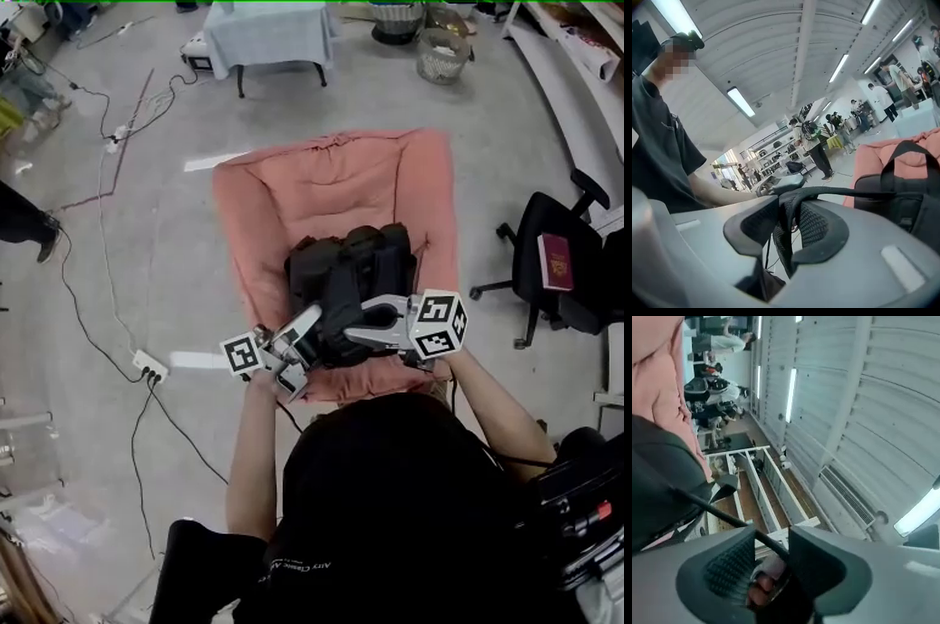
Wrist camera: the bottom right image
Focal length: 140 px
pixel <803, 360> observed depth: 8.7ft
lens-to-pixel <853, 433> distance: 7.0ft
pixel <789, 429> behind pixel <808, 408> (depth): 3.4ft
farther target (pixel <782, 459>, pixel <792, 468>): pixel <792, 468>
3D dist pixel <808, 408> to pixel <789, 429>: 3.8ft
depth at pixel <808, 429>: 10.4ft
